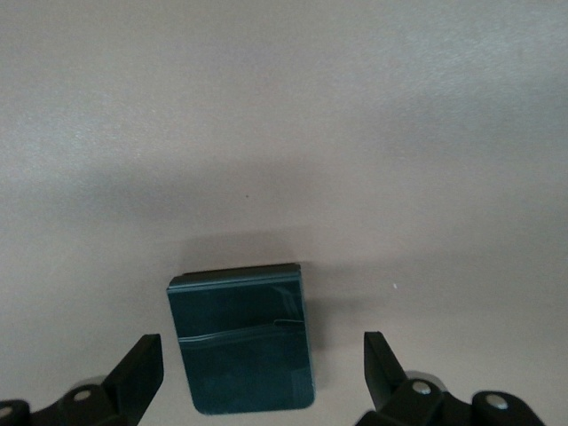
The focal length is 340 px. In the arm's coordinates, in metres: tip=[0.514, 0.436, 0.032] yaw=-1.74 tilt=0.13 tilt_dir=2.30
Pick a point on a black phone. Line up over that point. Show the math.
Black phone: at (241, 336)
Spot straight below the gripper: (267, 321)
Offset right in the picture: about -0.014 m
Offset up in the picture: about -0.009 m
Picture right, in the arm's axes = (cos(yaw), sin(yaw)) = (cos(-1.74), sin(-1.74)) = (-0.168, -0.986)
Picture up, in the arm's axes = (-sin(yaw), cos(yaw)) = (0.986, -0.168)
Move = offset right * picture right + offset up * picture up = -0.014 * (-0.168, -0.986) + (-0.009) * (0.986, -0.168) = (-0.007, 0.015) m
New position = tip + move = (0.514, 0.436) + (-0.007, 0.015) = (0.507, 0.451) m
Length of the move = sqrt((-0.007)^2 + 0.015^2) = 0.017 m
Lined up to begin with (within 0.02 m)? 0.017 < 0.02, so yes
